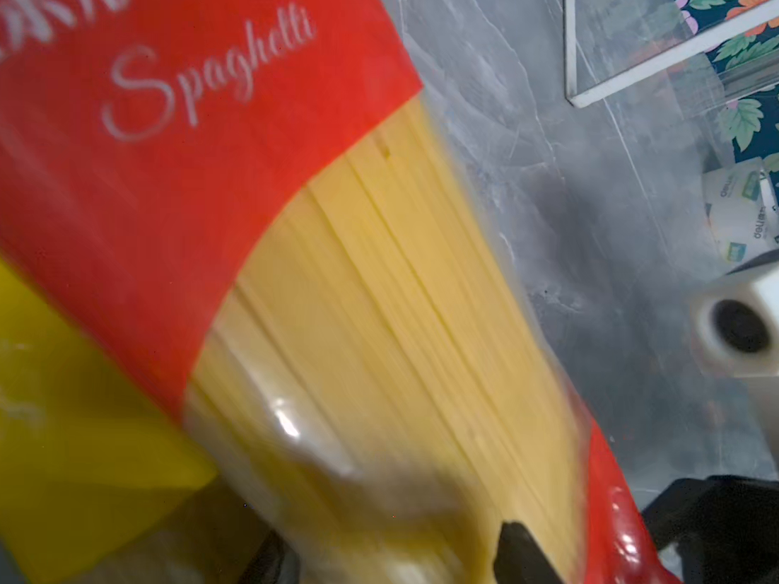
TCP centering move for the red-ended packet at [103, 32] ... Left: 0.04 m and up: 0.09 m.
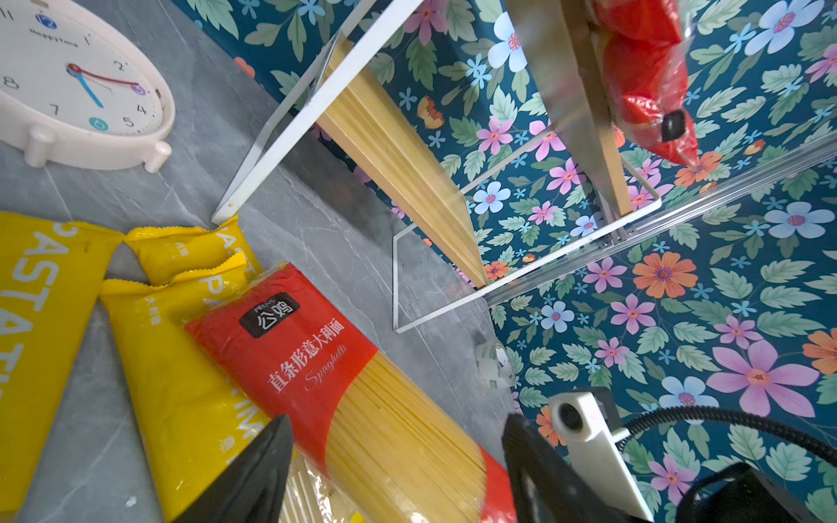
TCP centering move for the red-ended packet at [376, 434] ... Left: 0.01 m and down: 0.09 m.
